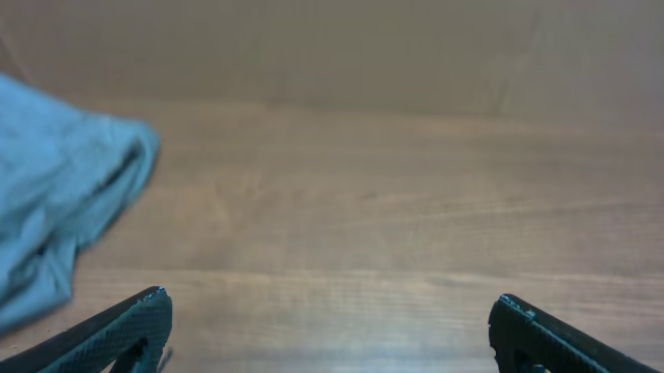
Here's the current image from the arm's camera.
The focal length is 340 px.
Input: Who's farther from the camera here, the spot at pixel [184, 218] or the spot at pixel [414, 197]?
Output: The spot at pixel [414, 197].
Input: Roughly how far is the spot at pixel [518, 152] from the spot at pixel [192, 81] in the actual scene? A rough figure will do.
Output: 54 centimeters.
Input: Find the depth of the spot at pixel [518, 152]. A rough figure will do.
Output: 53 centimeters.
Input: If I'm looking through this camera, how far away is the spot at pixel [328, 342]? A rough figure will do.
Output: 25 centimeters.
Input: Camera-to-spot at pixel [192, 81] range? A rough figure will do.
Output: 56 centimeters.
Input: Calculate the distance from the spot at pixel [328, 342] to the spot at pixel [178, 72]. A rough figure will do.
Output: 49 centimeters.
